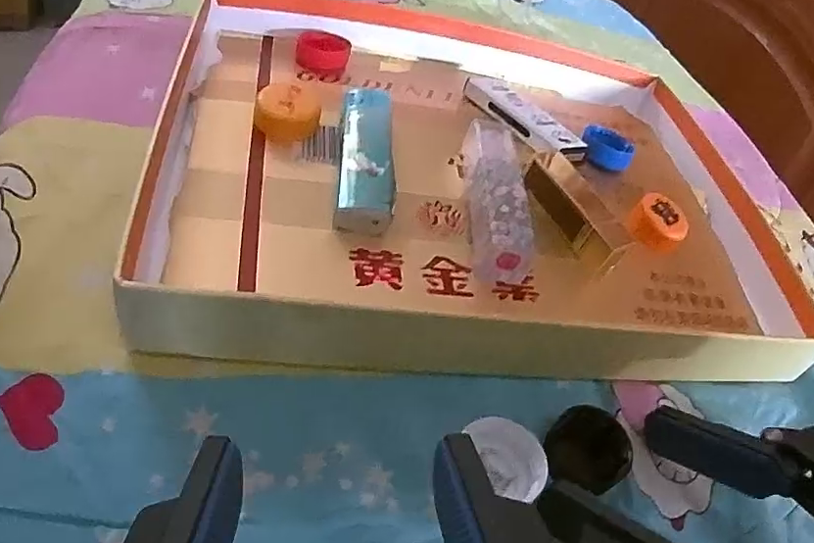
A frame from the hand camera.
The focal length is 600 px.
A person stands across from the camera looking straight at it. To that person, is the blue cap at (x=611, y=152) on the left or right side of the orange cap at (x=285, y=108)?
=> left
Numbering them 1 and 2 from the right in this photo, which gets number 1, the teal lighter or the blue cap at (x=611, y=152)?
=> the blue cap
